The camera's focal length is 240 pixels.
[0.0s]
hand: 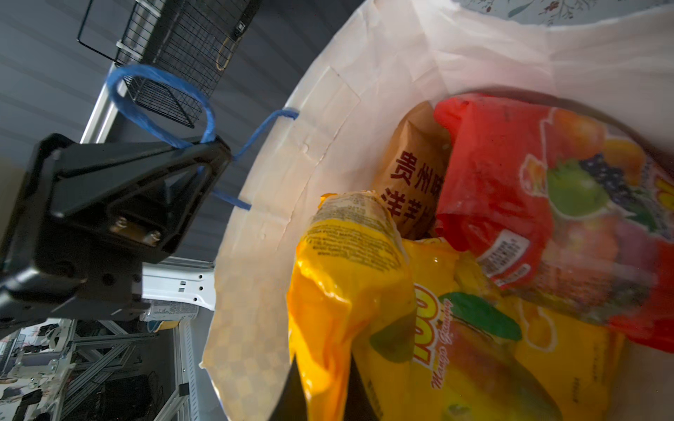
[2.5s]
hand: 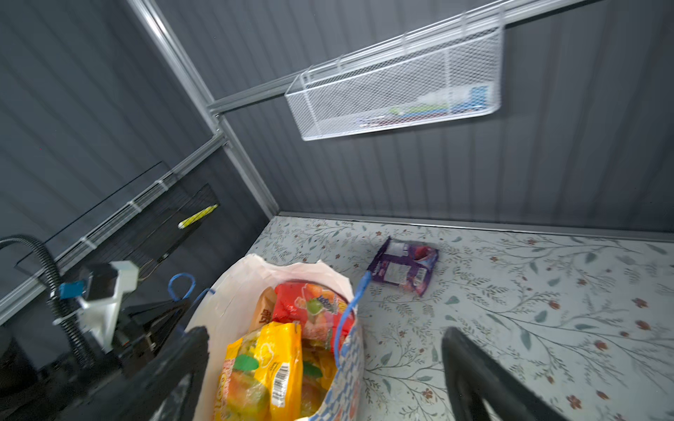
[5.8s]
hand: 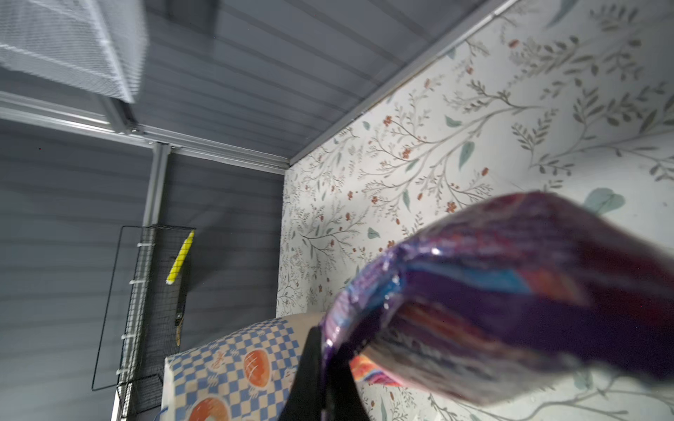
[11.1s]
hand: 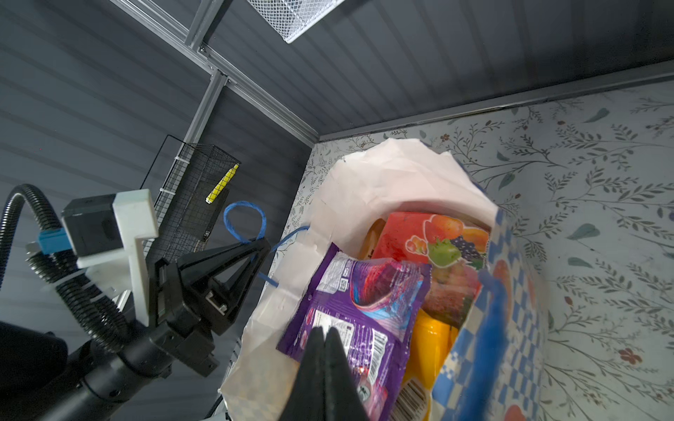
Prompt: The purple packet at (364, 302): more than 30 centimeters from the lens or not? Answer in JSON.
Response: {"estimate": false}

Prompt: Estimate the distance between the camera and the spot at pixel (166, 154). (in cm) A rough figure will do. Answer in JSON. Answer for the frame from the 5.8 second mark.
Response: {"estimate_cm": 68}

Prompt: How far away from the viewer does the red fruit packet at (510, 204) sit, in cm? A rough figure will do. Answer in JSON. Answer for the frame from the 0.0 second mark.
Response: {"estimate_cm": 13}

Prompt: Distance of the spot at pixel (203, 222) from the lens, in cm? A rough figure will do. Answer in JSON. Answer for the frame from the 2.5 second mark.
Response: {"estimate_cm": 83}

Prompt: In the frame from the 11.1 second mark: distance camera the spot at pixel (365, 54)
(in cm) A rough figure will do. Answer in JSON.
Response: {"estimate_cm": 50}

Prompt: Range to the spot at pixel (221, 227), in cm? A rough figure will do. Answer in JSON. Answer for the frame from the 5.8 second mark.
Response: {"estimate_cm": 75}

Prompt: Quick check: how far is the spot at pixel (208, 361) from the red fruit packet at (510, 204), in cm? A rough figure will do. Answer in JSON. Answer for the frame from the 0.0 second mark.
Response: {"estimate_cm": 21}

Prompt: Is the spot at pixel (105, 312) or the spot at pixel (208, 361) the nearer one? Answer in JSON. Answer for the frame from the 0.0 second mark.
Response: {"estimate": "spot at pixel (105, 312)"}

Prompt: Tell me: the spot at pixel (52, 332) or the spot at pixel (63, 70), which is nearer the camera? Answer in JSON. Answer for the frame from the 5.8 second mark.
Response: {"estimate": "spot at pixel (63, 70)"}

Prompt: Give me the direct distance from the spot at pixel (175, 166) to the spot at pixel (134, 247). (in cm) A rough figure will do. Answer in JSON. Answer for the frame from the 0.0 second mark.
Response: {"estimate_cm": 5}

